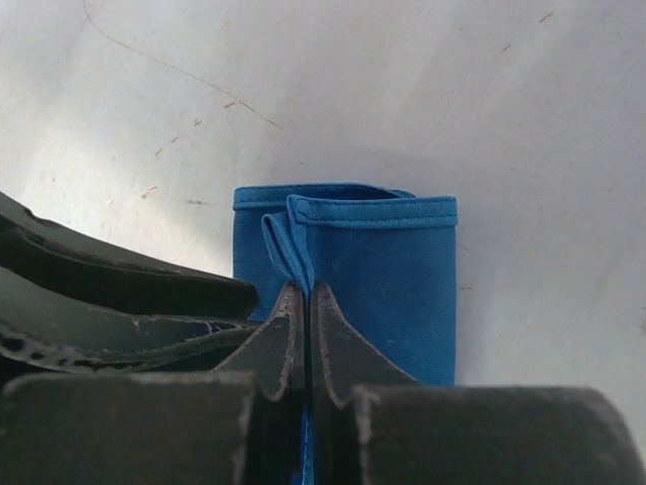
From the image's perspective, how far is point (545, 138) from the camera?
0.485 feet

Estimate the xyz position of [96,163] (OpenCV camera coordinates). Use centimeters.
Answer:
(-12.3, -4.3, 23.2)

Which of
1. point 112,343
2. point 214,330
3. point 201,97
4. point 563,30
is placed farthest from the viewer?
point 201,97

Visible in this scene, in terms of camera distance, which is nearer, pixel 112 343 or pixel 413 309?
pixel 112 343

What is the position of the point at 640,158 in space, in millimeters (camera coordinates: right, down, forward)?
(99, -26, 137)

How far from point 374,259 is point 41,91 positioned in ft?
0.761

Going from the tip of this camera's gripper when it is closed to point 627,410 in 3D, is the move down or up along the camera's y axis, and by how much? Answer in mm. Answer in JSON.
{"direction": "down", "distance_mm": 36}

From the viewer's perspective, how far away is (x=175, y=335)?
10.5 cm

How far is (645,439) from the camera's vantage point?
0.136 meters

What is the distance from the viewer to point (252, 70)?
19.4 centimetres

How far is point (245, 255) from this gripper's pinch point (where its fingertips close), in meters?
0.035

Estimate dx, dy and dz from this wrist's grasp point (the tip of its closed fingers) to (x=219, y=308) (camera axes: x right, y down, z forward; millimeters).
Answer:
(-31, 6, 2)

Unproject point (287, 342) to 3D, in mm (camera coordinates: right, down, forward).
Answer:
(-8, 21, 93)

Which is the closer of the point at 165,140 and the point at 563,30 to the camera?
the point at 563,30

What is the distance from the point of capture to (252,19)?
0.194 m

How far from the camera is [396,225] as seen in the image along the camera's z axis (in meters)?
0.143

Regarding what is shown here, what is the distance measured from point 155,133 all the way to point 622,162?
197 millimetres

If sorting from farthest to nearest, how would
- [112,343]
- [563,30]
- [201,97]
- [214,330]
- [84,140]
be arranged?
[84,140] → [201,97] → [563,30] → [214,330] → [112,343]

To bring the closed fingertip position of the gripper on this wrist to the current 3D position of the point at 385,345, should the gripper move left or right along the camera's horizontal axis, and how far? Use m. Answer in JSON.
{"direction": "right", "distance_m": 0.026}

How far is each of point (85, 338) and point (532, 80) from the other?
0.505 ft

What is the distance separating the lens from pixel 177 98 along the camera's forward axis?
0.691 feet

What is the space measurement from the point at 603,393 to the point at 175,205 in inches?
7.41

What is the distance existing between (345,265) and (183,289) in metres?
0.053

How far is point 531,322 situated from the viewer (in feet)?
0.487

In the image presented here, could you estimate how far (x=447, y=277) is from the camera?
14.7 centimetres

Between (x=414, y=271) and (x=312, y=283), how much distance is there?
0.034 m

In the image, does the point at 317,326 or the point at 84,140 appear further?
the point at 84,140
